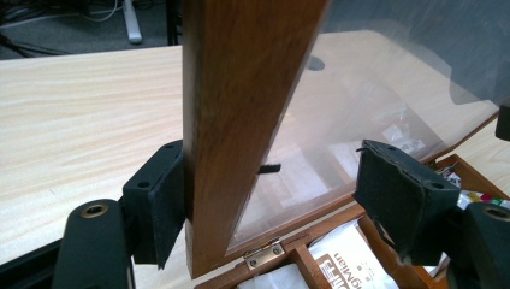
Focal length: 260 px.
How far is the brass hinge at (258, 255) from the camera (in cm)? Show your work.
Real size ≈ 2.3 cm
Opposite edges: (246, 262), (281, 245)
Apparent size = √((281 − 246)² + (262 − 245)²) = 39 px
Depth = focal length × real size ÷ apparent size = 260 × 2.3 ÷ 39 = 15.3 cm
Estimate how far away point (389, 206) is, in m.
0.077
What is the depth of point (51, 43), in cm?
134.2
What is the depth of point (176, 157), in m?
0.082
